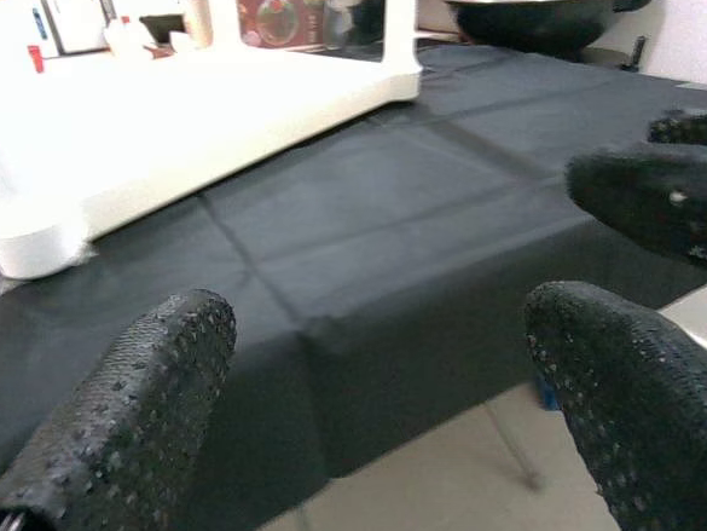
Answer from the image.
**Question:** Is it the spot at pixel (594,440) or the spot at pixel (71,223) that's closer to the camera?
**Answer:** The spot at pixel (594,440)

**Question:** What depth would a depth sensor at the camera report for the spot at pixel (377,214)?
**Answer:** 41.3 centimetres

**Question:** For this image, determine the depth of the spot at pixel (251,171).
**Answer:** 51.3 centimetres

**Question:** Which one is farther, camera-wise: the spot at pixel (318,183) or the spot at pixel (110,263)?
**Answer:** The spot at pixel (318,183)

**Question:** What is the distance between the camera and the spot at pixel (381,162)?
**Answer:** 51.4 centimetres

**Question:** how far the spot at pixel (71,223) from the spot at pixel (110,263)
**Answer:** 3.9 centimetres

